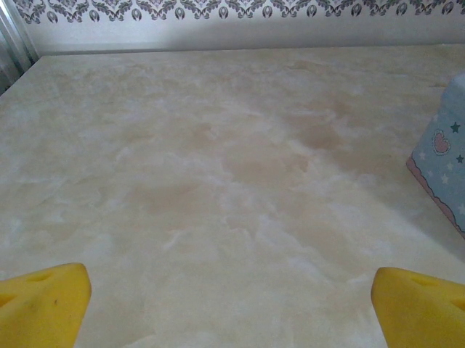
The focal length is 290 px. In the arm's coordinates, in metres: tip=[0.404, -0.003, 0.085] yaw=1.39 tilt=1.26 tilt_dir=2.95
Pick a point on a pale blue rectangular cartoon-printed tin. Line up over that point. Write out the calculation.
Pale blue rectangular cartoon-printed tin: pixel (437, 161)
Where the gripper would land: (232, 346)
Gap right in the picture: about 0.145 m
Gap up in the picture: about 0.110 m
Picture right, in the arm's axes = (cos(yaw), sin(yaw)) = (cos(1.39), sin(1.39)) = (0.180, 0.984)
Picture up, in the arm's axes = (-sin(yaw), cos(yaw)) = (-0.984, 0.180)
Move = gap right * picture right + gap up * picture up = 0.145 * (0.180, 0.984) + 0.110 * (-0.984, 0.180) = (-0.082, 0.162) m
New position = tip + move = (0.404, -0.003) + (-0.082, 0.162) = (0.322, 0.159) m
Length of the move = sqrt((-0.082)^2 + 0.162^2) = 0.182 m
Lined up already (within 0.02 m)? 0.182 >= 0.02, so no
